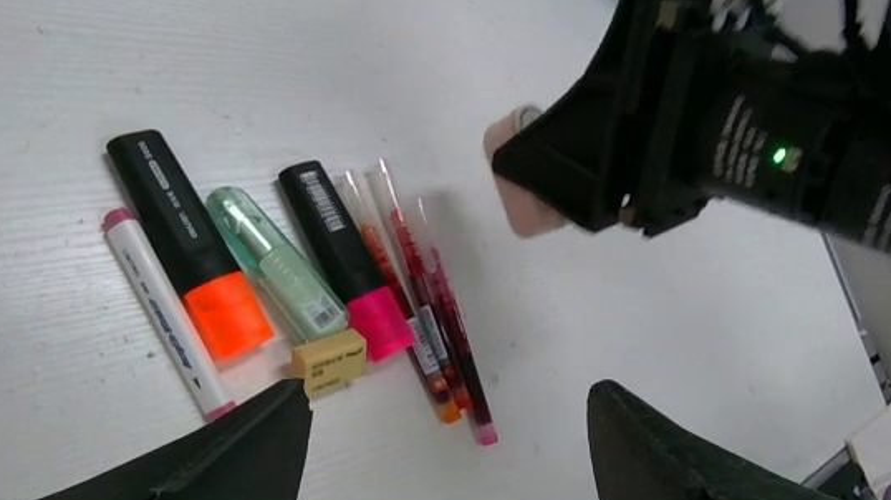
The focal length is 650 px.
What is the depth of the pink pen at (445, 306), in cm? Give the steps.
True size ≈ 13.9 cm
Endpoints: (412, 203), (490, 443)
Apparent size = √((490 - 412)² + (443 - 203)²) = 252 px
Distance = focal length × true size / apparent size = 650 × 13.9 / 252 = 35.9 cm
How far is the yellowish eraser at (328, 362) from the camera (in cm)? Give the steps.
True size ≈ 2.5 cm
Endpoints: (321, 339), (336, 388)
Apparent size = √((336 - 321)² + (388 - 339)²) = 51 px
Distance = focal length × true size / apparent size = 650 × 2.5 / 51 = 31.9 cm
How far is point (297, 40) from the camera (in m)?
0.347
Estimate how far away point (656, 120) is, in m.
0.244
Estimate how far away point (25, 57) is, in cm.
26.6
